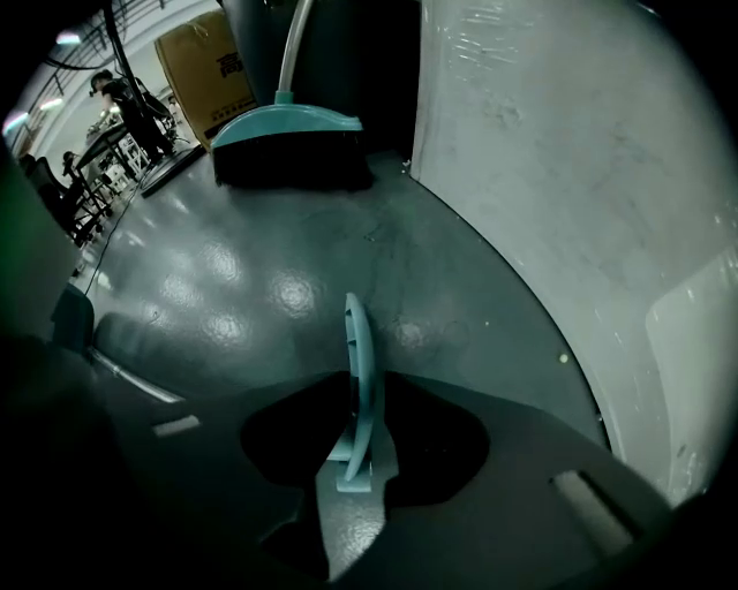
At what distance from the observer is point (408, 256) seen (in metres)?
0.160

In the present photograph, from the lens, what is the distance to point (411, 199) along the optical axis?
0.195 meters

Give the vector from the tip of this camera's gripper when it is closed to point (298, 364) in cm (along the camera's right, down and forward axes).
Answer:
(-4.9, 0.5, 1.4)

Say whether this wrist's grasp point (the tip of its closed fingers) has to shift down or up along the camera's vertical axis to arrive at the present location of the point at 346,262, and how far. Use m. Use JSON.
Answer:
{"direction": "up", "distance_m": 0.078}

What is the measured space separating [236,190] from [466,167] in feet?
1.104

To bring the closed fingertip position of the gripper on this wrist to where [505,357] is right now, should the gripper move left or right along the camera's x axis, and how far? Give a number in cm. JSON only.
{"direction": "right", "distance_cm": 11.9}

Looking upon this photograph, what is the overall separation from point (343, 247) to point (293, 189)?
0.137 meters

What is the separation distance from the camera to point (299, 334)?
131 millimetres

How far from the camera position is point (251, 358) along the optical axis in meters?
0.122

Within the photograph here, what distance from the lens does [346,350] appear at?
0.126 meters

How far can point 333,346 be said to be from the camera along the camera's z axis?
12.7cm

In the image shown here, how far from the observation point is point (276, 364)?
4.75 inches

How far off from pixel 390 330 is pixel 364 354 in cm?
3.8

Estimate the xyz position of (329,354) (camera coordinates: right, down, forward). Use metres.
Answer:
(-0.032, 0.050, 0.125)

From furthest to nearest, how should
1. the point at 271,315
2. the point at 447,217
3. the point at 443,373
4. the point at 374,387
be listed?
the point at 447,217 > the point at 271,315 > the point at 443,373 > the point at 374,387

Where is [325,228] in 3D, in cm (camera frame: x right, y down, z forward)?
(-4.9, -6.4, 17.7)

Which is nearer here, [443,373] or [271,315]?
[443,373]

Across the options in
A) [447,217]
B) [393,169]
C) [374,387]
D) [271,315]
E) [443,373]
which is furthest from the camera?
[393,169]

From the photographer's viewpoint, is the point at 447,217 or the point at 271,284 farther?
the point at 447,217

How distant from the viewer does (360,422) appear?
90mm

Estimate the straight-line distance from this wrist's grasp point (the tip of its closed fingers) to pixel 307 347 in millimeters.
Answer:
48

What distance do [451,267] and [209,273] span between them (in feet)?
0.864

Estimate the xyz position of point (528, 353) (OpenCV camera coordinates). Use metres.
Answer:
(0.140, 0.058, 0.118)

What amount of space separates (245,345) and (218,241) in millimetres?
151

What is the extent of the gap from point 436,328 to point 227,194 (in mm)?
370

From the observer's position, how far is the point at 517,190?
110mm

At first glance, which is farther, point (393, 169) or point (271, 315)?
point (393, 169)
